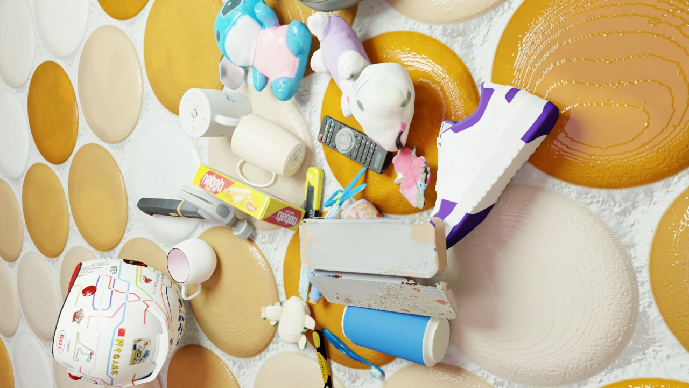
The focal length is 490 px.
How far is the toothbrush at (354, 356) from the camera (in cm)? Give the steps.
Edge pixels: (321, 330), (383, 377)
True size across the line of sight ≈ 12.9 cm
Apparent size = √((383 - 321)² + (377 - 330)²) = 78 px
Depth = focal length × true size / apparent size = 490 × 12.9 / 78 = 81.0 cm
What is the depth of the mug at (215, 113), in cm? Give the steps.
Edge pixels: (178, 112), (252, 112)
True size across the line of sight ≈ 13.1 cm
Apparent size = 252 - 178 = 74 px
Depth = focal length × true size / apparent size = 490 × 13.1 / 74 = 86.7 cm
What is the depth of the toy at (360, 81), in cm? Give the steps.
Edge pixels: (307, 23), (413, 116)
True size across the line of sight ≈ 20.2 cm
Apparent size = √((413 - 307)² + (116 - 23)²) = 141 px
Depth = focal length × true size / apparent size = 490 × 20.2 / 141 = 70.2 cm
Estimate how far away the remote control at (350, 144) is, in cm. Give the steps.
Edge pixels: (320, 126), (389, 164)
True size across the line of sight ≈ 12.2 cm
Apparent size = √((389 - 320)² + (164 - 126)²) = 79 px
Depth = focal length × true size / apparent size = 490 × 12.2 / 79 = 75.7 cm
